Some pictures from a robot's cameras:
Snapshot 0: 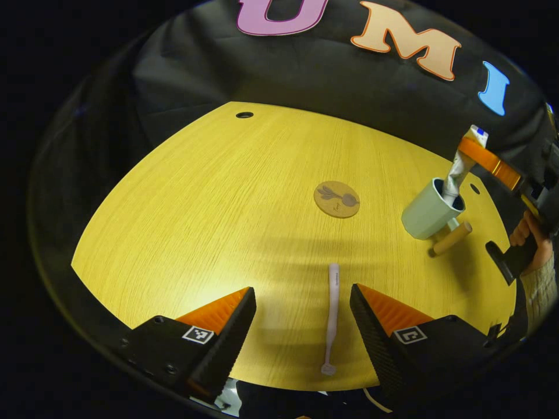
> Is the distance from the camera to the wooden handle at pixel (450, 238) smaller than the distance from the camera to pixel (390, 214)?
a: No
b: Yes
b: Yes
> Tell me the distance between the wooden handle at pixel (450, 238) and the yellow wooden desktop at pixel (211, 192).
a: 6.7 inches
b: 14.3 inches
b: 14.3 inches
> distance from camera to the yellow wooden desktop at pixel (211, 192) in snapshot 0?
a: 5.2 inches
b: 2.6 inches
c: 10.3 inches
c: 10.3 inches
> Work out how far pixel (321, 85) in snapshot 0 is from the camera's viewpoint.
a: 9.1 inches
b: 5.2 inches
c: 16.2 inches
c: 16.2 inches
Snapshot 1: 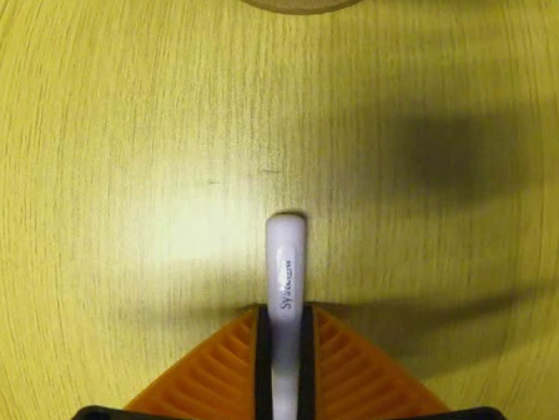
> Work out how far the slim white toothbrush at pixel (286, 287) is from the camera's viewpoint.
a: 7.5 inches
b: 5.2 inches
b: 5.2 inches
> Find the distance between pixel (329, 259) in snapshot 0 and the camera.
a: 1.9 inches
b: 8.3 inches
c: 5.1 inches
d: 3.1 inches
b: 8.3 inches
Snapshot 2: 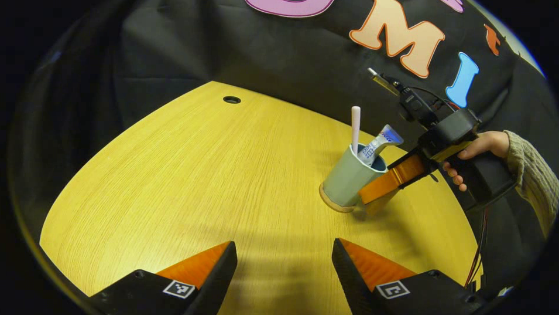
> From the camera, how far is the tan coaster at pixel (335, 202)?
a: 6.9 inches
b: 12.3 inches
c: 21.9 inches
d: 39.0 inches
b: 12.3 inches
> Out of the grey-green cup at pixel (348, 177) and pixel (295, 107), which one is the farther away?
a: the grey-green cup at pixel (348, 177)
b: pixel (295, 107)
b: pixel (295, 107)
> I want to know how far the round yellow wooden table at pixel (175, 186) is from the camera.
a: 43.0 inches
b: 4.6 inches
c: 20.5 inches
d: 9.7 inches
d: 9.7 inches
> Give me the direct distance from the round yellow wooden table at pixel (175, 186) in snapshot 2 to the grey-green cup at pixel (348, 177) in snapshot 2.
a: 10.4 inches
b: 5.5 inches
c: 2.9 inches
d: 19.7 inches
a: 10.4 inches
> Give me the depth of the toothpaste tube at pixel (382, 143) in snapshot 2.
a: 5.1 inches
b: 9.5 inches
b: 9.5 inches
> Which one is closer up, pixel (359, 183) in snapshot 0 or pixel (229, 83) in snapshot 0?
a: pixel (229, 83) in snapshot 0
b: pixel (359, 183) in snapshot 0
b: pixel (359, 183) in snapshot 0
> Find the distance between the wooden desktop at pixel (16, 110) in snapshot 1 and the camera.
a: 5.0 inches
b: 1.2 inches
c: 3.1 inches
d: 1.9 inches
a: 5.0 inches
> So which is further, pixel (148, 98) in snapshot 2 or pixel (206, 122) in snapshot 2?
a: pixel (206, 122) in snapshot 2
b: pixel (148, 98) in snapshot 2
b: pixel (148, 98) in snapshot 2
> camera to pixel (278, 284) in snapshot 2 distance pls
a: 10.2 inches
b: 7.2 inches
b: 7.2 inches
